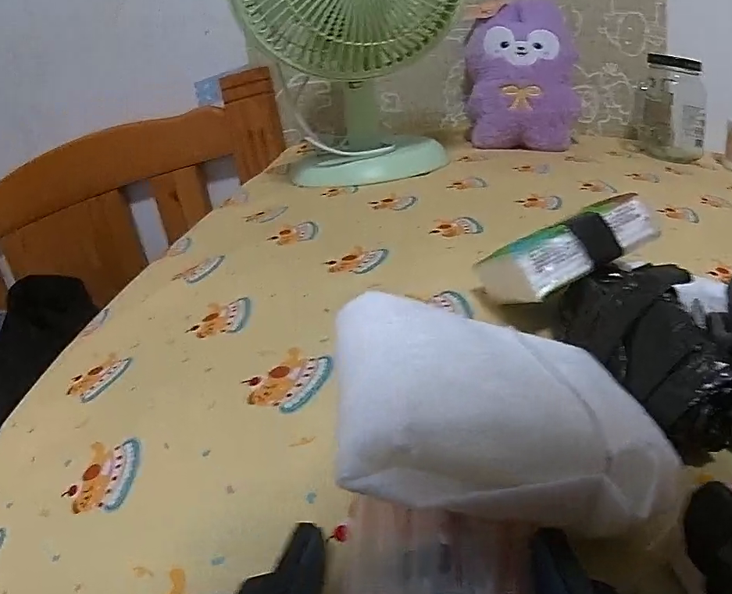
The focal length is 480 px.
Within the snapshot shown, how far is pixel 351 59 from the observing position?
39.6 cm

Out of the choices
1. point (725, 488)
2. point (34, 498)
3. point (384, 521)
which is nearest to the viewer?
point (725, 488)

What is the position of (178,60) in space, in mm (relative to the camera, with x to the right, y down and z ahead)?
(-300, -391, 662)

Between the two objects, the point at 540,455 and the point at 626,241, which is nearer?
the point at 540,455

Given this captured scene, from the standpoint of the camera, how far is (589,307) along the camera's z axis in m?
0.172

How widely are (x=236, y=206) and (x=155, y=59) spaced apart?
16.35 inches

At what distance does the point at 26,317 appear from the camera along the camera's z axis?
24.77 inches

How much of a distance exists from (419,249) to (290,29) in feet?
0.769

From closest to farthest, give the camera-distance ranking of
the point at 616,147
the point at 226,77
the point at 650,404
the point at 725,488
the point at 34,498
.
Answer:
the point at 725,488 → the point at 650,404 → the point at 34,498 → the point at 616,147 → the point at 226,77

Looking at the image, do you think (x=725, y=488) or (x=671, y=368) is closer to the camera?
(x=725, y=488)

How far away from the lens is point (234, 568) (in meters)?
0.123

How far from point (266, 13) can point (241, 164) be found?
14.69 inches

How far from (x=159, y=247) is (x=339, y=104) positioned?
0.401 m

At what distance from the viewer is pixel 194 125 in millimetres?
687

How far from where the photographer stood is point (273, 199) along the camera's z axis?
18.74 inches

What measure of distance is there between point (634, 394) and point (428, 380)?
0.083 m

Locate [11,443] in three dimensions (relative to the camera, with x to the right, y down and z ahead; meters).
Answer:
(-0.191, 0.062, 0.196)

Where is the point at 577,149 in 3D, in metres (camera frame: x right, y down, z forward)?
(0.256, -0.199, 0.550)

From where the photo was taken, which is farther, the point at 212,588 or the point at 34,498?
the point at 34,498

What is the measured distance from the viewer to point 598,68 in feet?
1.915

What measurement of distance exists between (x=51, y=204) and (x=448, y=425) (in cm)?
95.5

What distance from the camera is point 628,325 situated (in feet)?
0.494

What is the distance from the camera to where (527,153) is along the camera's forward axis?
535 mm
